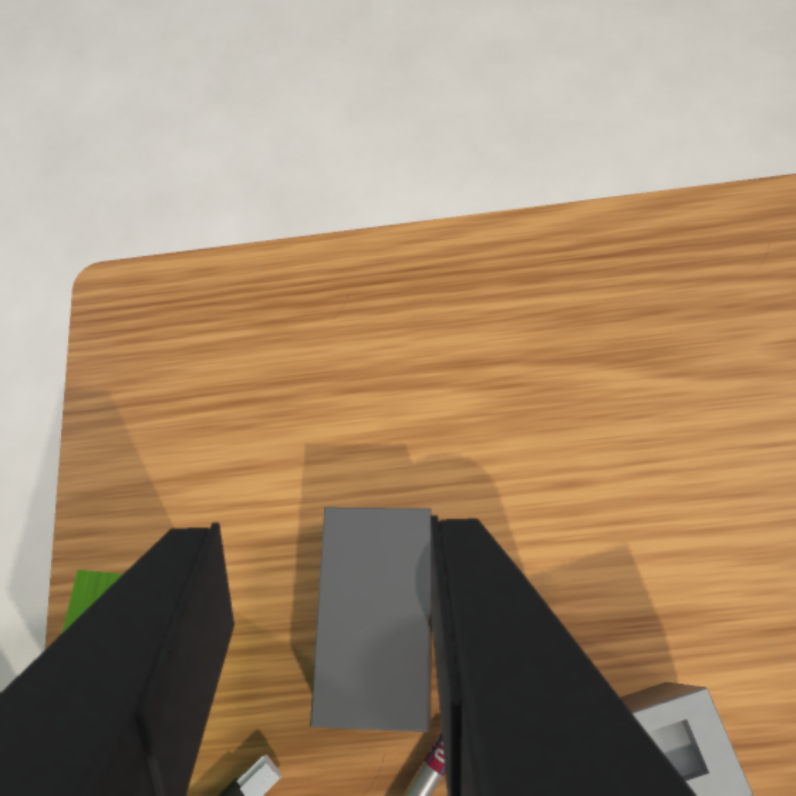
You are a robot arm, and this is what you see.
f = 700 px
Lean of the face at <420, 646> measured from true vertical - 89°
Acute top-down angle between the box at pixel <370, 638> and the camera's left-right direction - 88°
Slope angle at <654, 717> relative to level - 0°
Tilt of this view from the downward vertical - 20°
